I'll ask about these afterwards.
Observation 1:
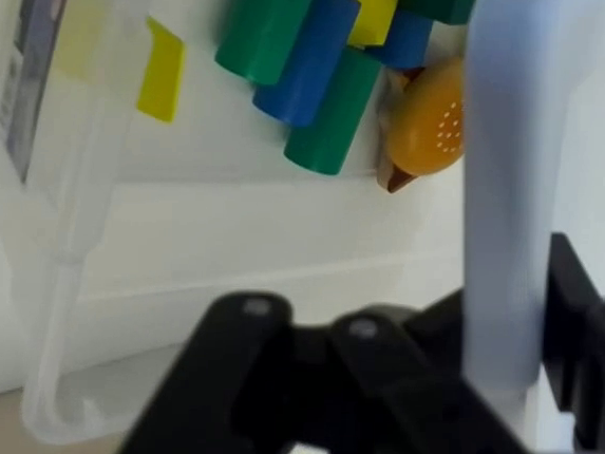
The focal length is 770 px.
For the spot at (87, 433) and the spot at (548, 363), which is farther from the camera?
the spot at (87, 433)

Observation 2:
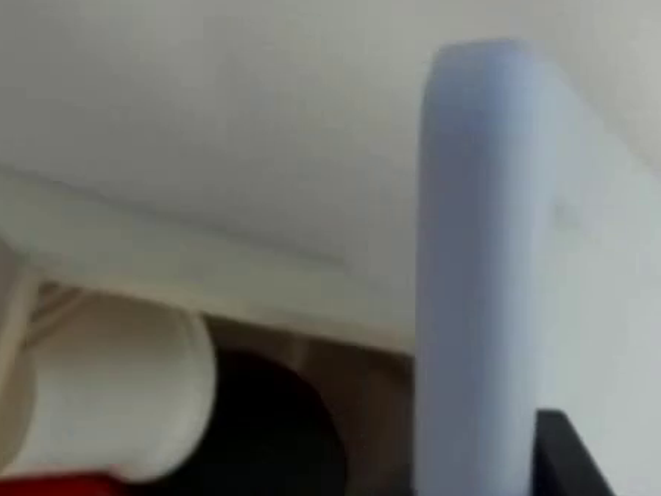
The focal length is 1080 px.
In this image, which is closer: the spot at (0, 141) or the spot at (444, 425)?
the spot at (444, 425)

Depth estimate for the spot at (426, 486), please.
about 14.0 cm

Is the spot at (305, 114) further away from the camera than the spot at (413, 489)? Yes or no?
yes

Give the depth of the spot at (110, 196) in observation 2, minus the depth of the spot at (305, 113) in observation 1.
-10.0 cm

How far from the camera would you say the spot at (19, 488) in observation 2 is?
about 21.9 cm

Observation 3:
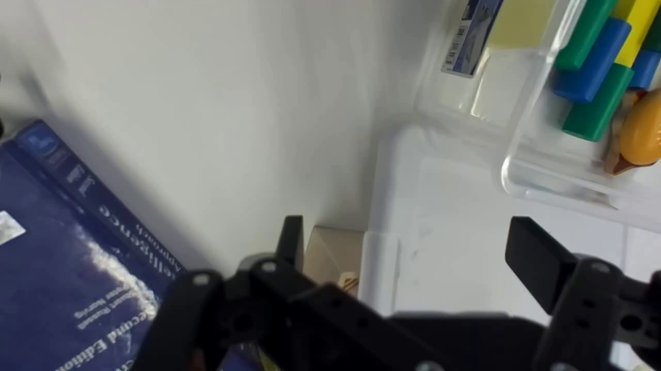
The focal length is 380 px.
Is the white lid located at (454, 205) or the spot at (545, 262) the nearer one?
the spot at (545, 262)

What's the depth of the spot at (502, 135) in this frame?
about 32.3 cm

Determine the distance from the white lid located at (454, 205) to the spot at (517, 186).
about 9.6 cm

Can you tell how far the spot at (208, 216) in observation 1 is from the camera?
about 39.8 cm

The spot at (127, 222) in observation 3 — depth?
about 21.9 cm

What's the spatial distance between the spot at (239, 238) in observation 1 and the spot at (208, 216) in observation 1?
about 2.9 cm

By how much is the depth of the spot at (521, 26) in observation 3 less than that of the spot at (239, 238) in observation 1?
19.2 cm

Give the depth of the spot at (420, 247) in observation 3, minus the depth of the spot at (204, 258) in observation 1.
-14.8 cm

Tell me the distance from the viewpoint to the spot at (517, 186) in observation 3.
about 18.8 cm

